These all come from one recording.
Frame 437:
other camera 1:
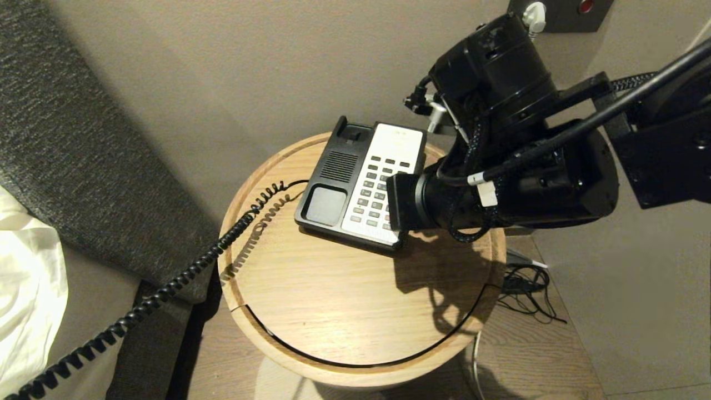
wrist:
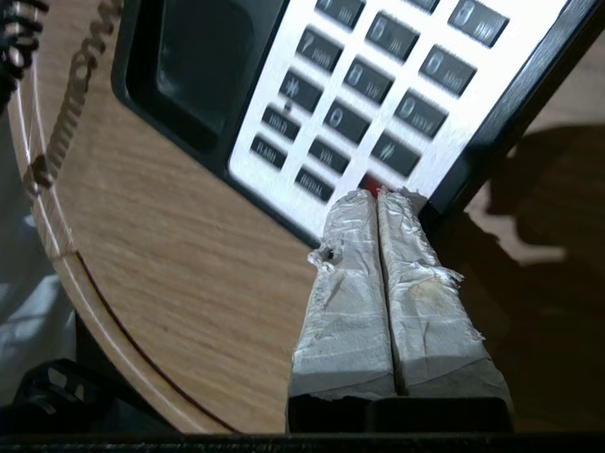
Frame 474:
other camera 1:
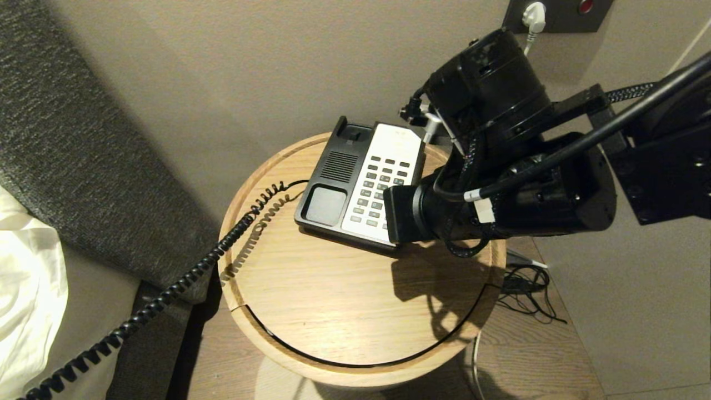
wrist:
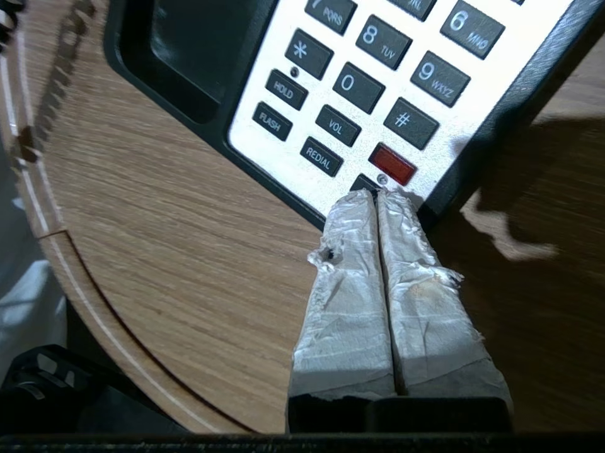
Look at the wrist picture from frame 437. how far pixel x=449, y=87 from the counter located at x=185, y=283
166 millimeters.
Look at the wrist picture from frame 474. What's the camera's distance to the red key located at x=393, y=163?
120 millimeters.
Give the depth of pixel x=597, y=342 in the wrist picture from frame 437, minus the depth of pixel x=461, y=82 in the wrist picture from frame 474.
37 millimeters.
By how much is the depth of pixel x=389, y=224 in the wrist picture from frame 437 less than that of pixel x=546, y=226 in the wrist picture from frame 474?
33 millimeters.
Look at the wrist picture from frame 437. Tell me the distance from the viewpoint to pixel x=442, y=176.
119 millimeters.
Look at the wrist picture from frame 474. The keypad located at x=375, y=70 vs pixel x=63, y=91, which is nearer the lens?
The keypad located at x=375, y=70.
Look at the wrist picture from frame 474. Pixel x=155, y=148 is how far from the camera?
199 millimeters.
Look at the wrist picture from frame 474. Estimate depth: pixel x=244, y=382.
209 millimeters.
